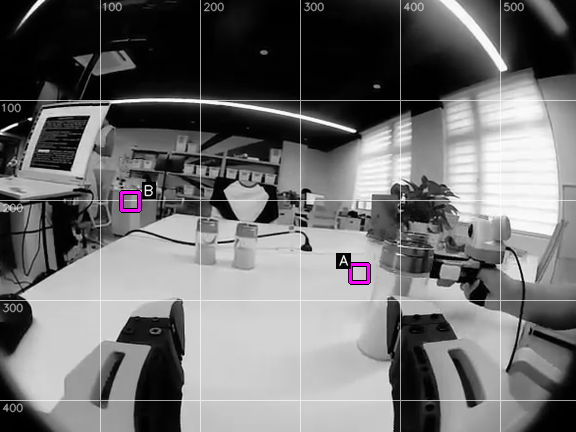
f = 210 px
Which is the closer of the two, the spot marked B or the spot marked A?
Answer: The closer one is the spot marked A.
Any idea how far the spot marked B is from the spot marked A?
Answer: 325 cm or so.
